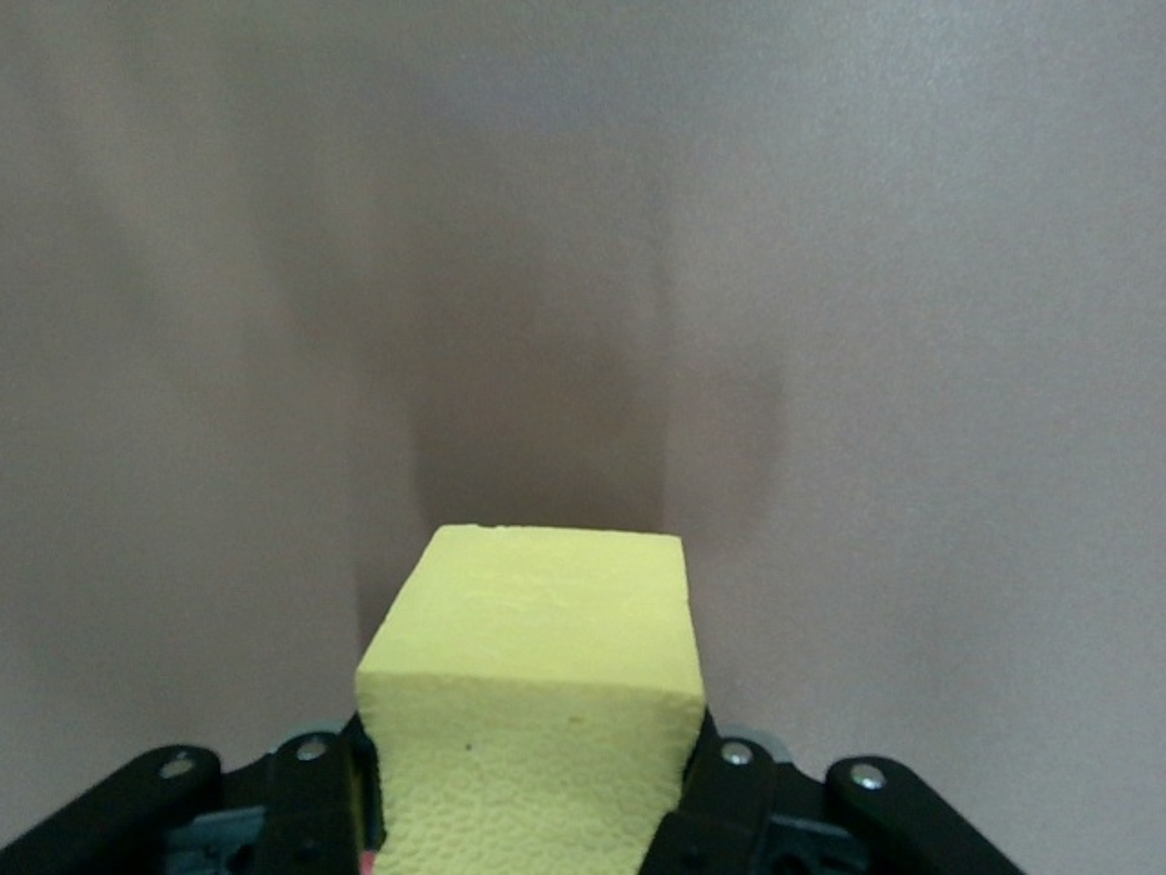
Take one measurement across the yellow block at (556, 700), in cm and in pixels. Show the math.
Physical size ~ 5.6 cm
Edges: (357, 700), (704, 700)
Apparent size = 704 - 357 = 347 px
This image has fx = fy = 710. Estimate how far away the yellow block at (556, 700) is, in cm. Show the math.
Depth = focal length * physical size / apparent size = 710 * 5.6 / 347 = 11.5 cm
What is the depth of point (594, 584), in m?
0.142
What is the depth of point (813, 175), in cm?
16.8
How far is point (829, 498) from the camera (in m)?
0.182
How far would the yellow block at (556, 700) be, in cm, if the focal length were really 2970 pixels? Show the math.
Depth = focal length * physical size / apparent size = 2970 * 5.6 / 347 = 47.9 cm
